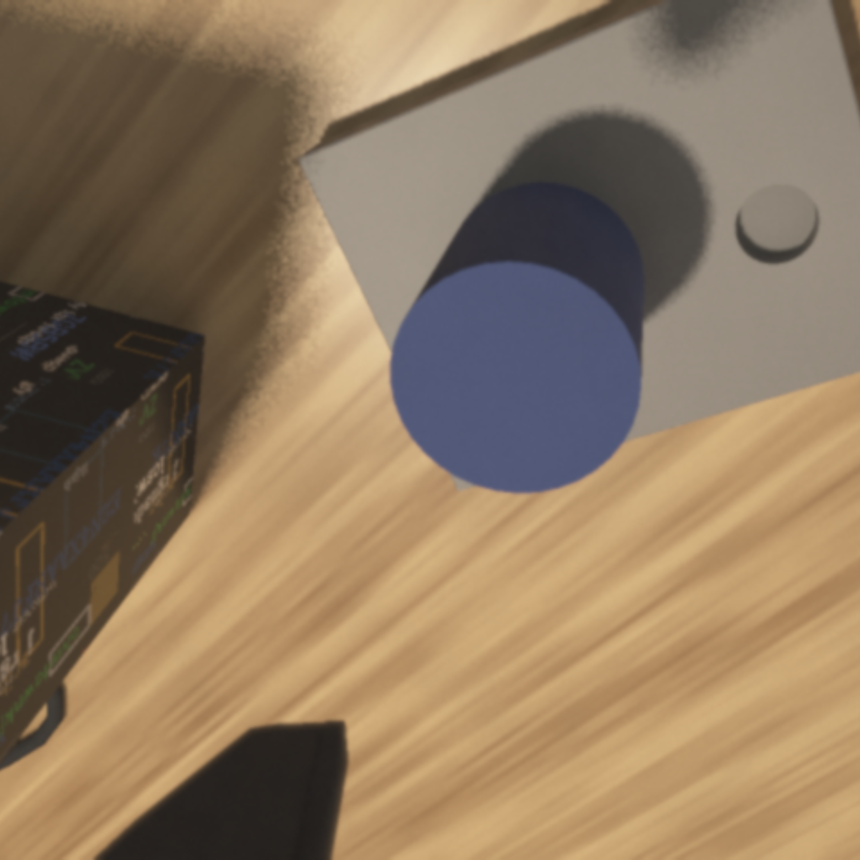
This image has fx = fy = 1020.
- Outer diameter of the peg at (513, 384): 38 mm
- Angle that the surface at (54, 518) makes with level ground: 90 deg
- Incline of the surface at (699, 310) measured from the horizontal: 0 deg
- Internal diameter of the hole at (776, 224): 15 mm
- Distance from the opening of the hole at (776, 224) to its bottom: 5 mm
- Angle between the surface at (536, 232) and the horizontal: 90 deg
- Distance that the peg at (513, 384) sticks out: 47 mm
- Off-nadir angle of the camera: 29 deg
